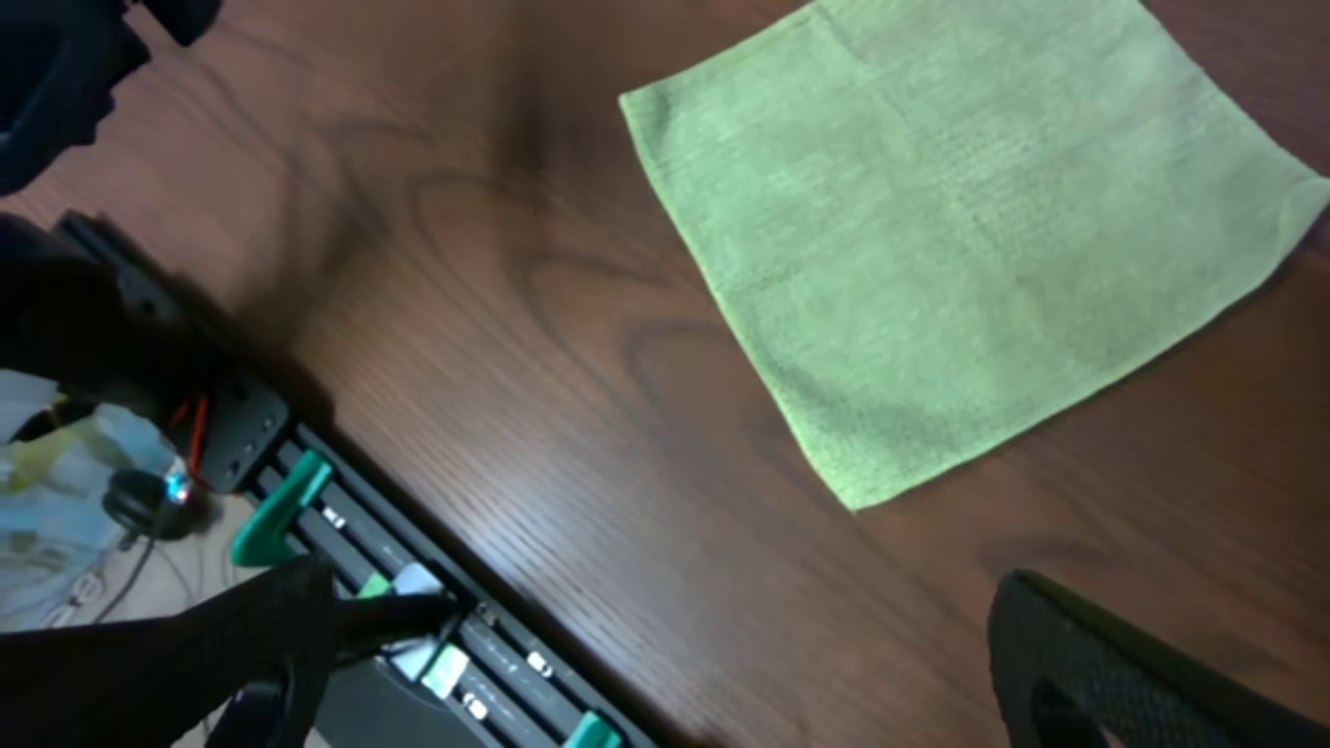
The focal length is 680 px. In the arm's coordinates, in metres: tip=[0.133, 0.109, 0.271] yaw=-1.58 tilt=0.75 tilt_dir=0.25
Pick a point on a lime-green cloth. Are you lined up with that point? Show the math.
Lime-green cloth: pixel (977, 194)
Going straight down, the gripper lands at: (781, 587)
Gap right in the picture ≈ 0.121 m
Gap up in the picture ≈ 0.217 m
Picture right, in the arm's axes = (cos(yaw), sin(yaw)) = (cos(-1.58), sin(-1.58)) = (-0.009, -1.000)
Picture up, in the arm's axes = (-sin(yaw), cos(yaw)) = (1.000, -0.009)
Move = gap right × picture right + gap up × picture up = 0.121 × (-0.009, -1.000) + 0.217 × (1.000, -0.009) = (0.216, -0.123) m
Goal = tip + move = (0.133, 0.109) + (0.216, -0.123) = (0.349, -0.014) m
Distance to move = √(0.216² + (-0.123)²) = 0.249 m
Lined up (within 0.02 m)? 0.249 ≥ 0.02, so no
